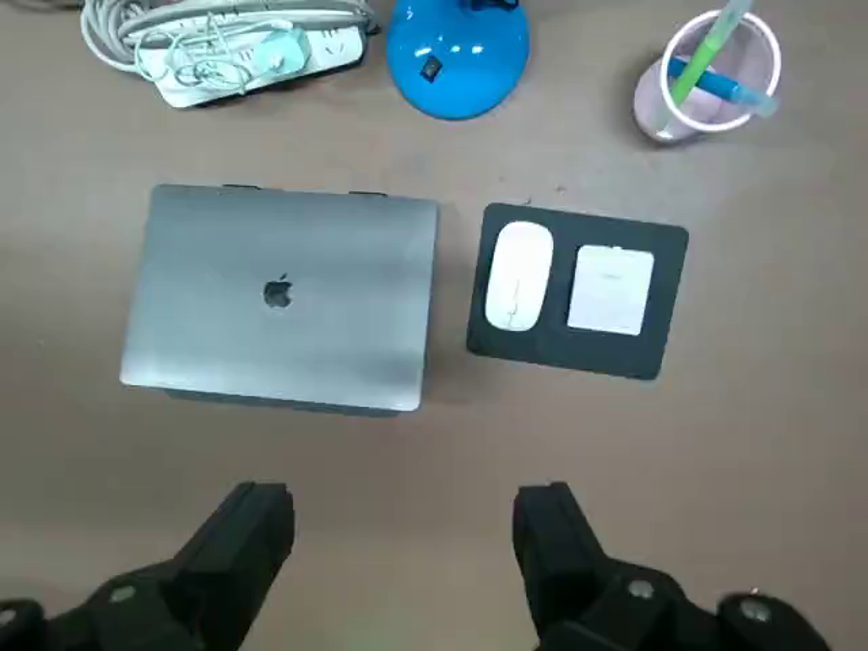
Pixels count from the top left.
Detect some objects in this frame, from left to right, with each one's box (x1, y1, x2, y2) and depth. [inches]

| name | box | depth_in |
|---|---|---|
| silver laptop | [121, 186, 438, 412] | 20.4 |
| white power strip | [140, 27, 366, 108] | 19.6 |
| blue lamp base | [387, 0, 530, 119] | 20.1 |
| dark gray mouse pad | [467, 203, 689, 380] | 22.2 |
| white computer mouse | [486, 221, 553, 332] | 20.8 |
| white pen cup | [633, 9, 781, 144] | 16.6 |
| blue marker | [667, 57, 778, 117] | 16.7 |
| green marker | [670, 0, 753, 107] | 15.3 |

